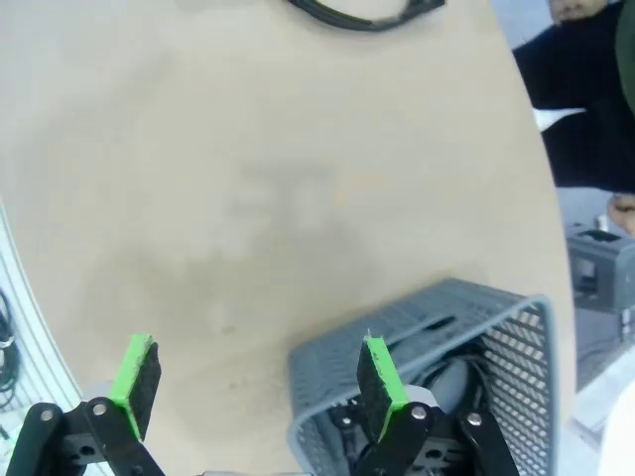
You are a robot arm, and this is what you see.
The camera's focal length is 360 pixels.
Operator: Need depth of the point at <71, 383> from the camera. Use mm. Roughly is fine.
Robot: 448 millimetres
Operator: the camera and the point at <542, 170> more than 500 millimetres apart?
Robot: no
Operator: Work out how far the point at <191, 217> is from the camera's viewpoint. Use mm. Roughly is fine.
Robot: 309 millimetres
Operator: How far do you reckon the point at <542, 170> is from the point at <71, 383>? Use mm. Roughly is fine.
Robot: 726 millimetres
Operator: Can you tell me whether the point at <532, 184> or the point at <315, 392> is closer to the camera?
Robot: the point at <315, 392>
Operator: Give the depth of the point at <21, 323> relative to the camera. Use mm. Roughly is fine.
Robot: 422 millimetres
